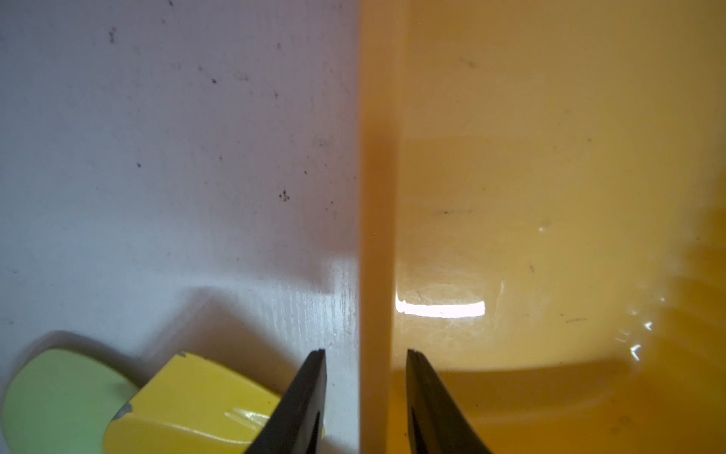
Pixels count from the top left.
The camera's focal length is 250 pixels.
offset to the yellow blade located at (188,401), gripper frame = 0.08 m left / 0.03 m down / 0.01 m forward
